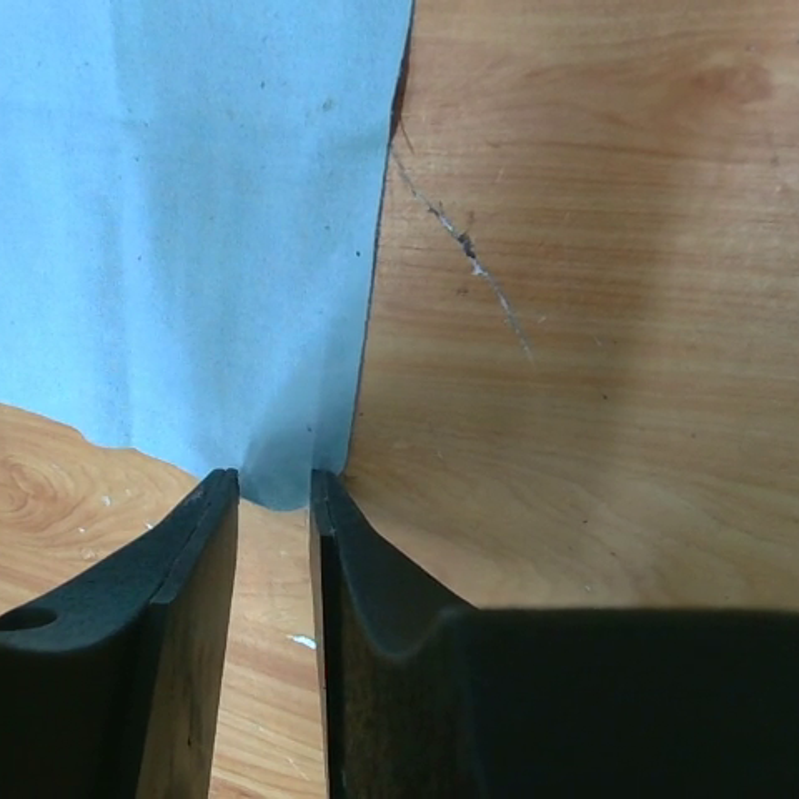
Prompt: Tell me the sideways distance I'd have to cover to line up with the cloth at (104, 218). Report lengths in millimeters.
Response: Left 34 millimeters

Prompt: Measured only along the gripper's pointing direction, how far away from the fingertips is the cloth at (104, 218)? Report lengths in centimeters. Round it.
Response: 4 centimeters

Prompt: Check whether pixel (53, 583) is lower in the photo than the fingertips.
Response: Yes

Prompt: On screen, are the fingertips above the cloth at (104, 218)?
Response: No

